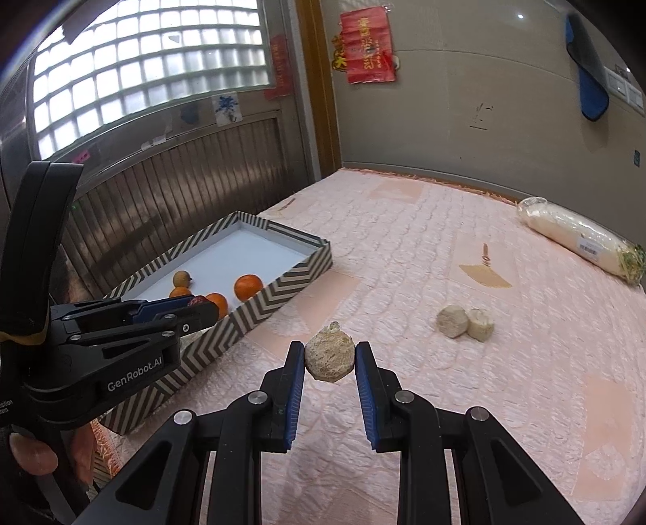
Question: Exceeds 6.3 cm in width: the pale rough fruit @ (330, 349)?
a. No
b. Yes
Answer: a. No

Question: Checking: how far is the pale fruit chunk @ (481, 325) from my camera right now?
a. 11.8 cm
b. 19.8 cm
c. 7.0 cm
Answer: b. 19.8 cm

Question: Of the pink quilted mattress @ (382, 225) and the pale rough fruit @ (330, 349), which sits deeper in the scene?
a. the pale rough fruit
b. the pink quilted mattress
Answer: b. the pink quilted mattress

